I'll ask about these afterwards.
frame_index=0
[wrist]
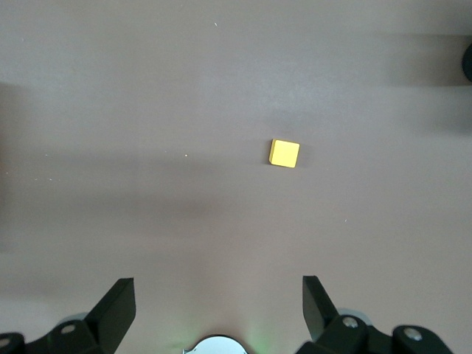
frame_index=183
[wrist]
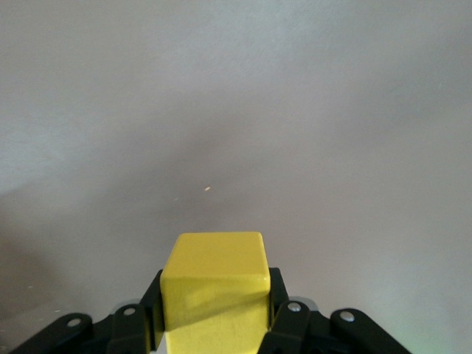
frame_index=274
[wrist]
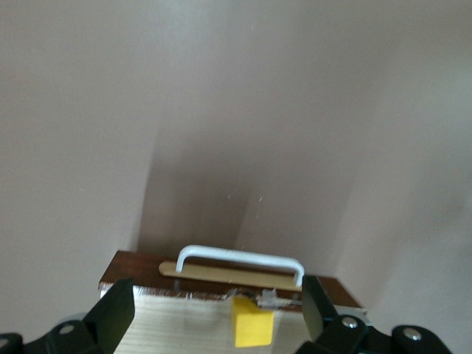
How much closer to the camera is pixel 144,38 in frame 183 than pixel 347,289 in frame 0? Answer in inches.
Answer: 14.9 in
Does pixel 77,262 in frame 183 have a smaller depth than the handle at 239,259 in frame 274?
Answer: No
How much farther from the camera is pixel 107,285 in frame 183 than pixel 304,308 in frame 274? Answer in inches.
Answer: 11.1 in
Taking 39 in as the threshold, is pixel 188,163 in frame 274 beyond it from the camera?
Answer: No
